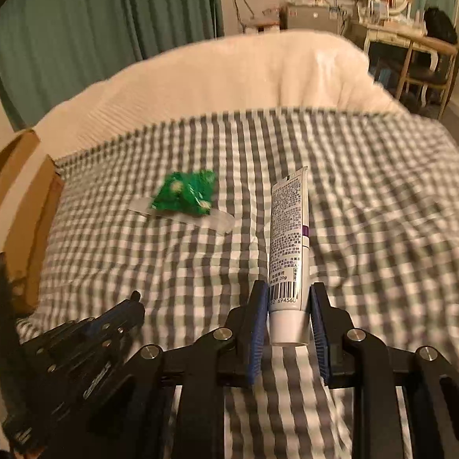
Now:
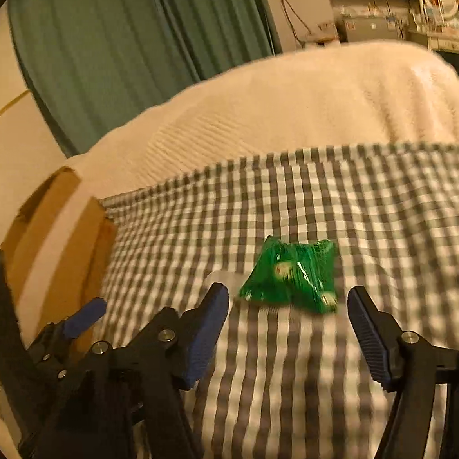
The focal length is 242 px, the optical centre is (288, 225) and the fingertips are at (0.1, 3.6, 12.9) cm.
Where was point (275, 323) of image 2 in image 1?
[170, 225]
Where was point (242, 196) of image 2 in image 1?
[159, 148]
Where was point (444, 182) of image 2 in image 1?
[309, 134]
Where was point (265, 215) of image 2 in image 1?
[173, 160]
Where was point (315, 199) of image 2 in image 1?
[208, 148]
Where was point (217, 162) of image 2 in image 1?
[144, 125]
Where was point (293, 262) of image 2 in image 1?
[184, 183]
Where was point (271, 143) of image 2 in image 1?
[186, 110]
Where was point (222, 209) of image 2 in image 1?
[144, 158]
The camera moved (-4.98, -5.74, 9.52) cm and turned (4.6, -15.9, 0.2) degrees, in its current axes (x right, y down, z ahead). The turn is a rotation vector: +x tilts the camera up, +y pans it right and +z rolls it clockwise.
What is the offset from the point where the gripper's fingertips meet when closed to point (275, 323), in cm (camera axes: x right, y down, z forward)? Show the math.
In image 1: (170, 225)
Lens distortion: too large to triangulate
Estimated depth ≈ 18.7 cm
Right of the camera ≈ -1.1 cm
Down from the camera ≈ 8.1 cm
Offset = (right, down, depth) - fingertips = (-1.1, 8.1, 18.7) - (0.1, 3.6, 12.9) = (-1.2, 4.5, 5.8) cm
Between the fingers? no
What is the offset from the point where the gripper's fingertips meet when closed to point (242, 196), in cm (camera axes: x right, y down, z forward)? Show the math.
In image 1: (159, 148)
Lens distortion: too large to triangulate
Estimated depth ≈ 28.5 cm
Right of the camera ≈ -5.6 cm
Down from the camera ≈ -3.5 cm
Offset = (right, down, depth) - fingertips = (-5.6, -3.5, 28.5) - (0.1, 3.6, 12.9) = (-5.7, -7.1, 15.6) cm
Between the fingers? no
